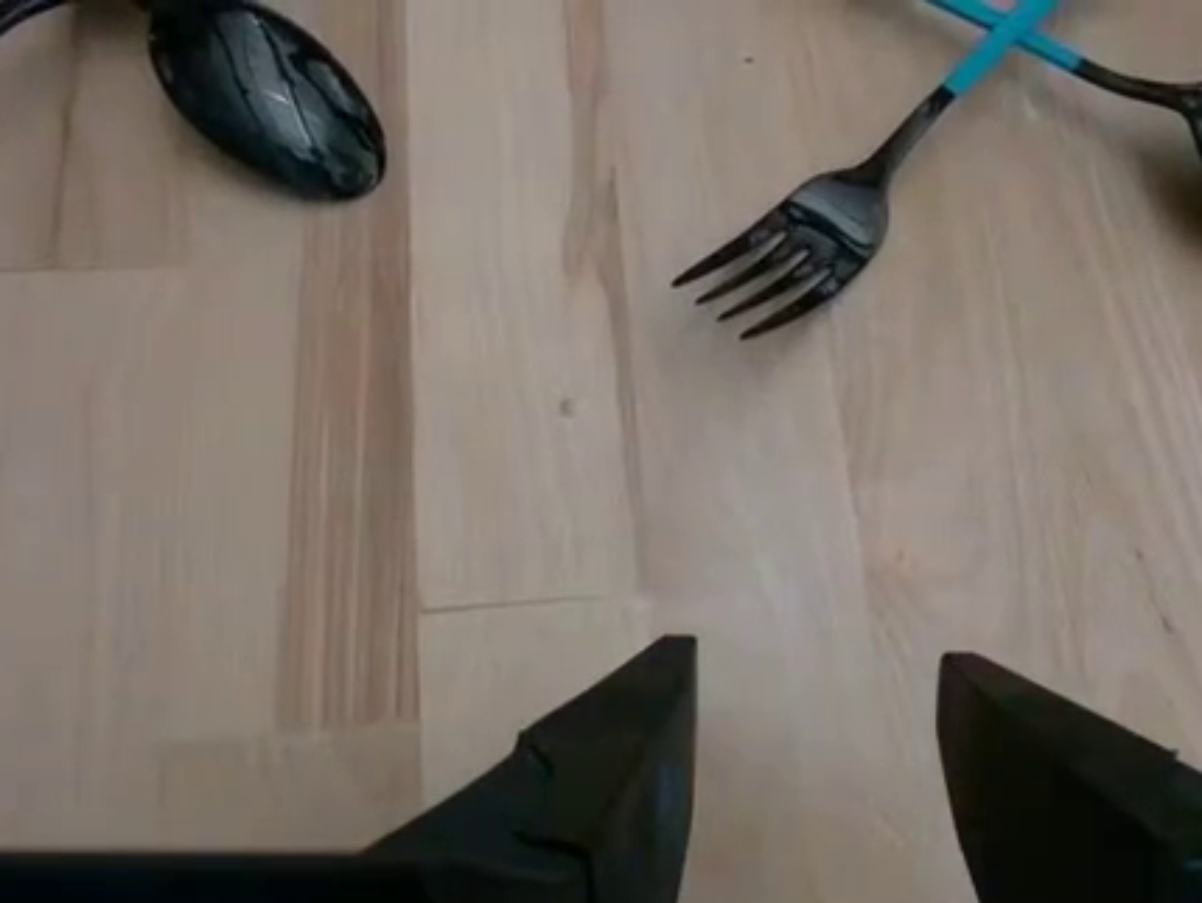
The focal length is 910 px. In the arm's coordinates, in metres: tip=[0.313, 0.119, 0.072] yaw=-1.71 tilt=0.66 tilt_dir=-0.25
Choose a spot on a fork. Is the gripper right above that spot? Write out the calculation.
Fork: at (791, 236)
Going straight down, the gripper lands at: (757, 711)
Gap right in the image ≈ 0.007 m
Gap up in the image ≈ 0.106 m
Image right, in the arm's axes = (cos(yaw), sin(yaw)) = (cos(-1.71), sin(-1.71)) = (-0.139, -0.990)
Image up, in the arm's axes = (-sin(yaw), cos(yaw)) = (0.990, -0.139)
Move = gap right × image right + gap up × image up = 0.007 × (-0.139, -0.990) + 0.106 × (0.990, -0.139) = (0.104, -0.022) m
New position = tip + move = (0.313, 0.119) + (0.104, -0.022) = (0.417, 0.097) m
Length of the move = √(0.104² + (-0.022)²) = 0.106 m
Lined up (within 0.02 m)? 0.106 ≥ 0.02, so no
